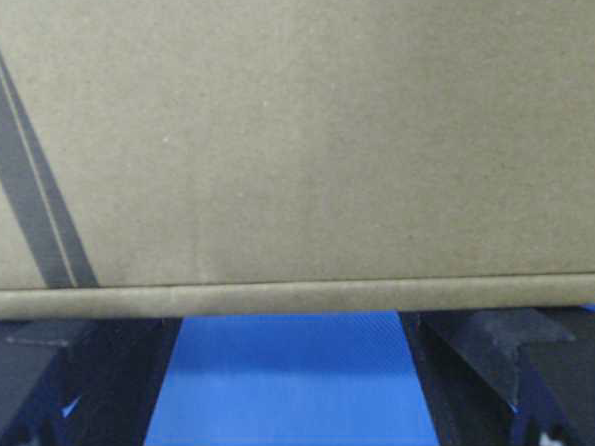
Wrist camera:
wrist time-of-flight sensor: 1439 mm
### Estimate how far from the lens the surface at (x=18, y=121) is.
Approximately 8.2 centimetres.

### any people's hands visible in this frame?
No, there are no hands in view.

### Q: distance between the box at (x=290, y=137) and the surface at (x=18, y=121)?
Approximately 3.5 centimetres.

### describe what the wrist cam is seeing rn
A plain brown, cardboard-like surface fills most of the frame, with a dark double stripe on the left. Below its bottom edge there's a bright blue surface, with dark gripper parts at the lower left and right.

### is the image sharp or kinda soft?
It's a bit soft and grainy, with little fine detail.

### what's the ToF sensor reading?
1439 mm

